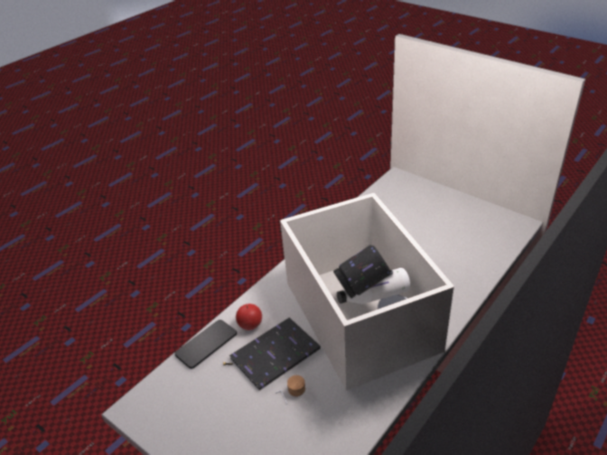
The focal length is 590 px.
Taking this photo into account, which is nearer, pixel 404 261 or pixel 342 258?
pixel 404 261

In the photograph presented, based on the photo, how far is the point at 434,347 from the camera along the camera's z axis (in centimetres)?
137.6

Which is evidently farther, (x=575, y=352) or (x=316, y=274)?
(x=575, y=352)

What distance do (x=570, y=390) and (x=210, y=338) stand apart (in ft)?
5.329

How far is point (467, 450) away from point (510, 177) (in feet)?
3.094

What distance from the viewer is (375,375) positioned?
53.08 inches

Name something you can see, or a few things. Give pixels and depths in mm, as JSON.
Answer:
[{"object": "book", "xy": [275, 353], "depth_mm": 1423}, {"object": "phone", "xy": [205, 344], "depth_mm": 1463}, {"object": "jar", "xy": [362, 271], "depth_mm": 1300}, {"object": "bottle", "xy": [380, 289], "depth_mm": 1383}]

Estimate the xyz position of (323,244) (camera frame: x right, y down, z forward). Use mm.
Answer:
(54, 44, 1569)

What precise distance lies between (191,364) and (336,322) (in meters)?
0.394

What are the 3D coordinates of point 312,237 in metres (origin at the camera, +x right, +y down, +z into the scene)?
(0.025, 0.027, 1.541)

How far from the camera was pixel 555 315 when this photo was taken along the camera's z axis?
1.313 meters

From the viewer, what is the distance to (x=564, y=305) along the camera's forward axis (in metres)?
1.376

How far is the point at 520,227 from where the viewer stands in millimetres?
1736

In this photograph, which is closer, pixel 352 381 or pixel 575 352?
pixel 352 381

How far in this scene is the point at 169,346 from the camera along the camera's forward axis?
8.804 ft

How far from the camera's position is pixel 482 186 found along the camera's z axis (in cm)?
182.4

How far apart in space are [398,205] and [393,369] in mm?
639

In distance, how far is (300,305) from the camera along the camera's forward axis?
5.063ft
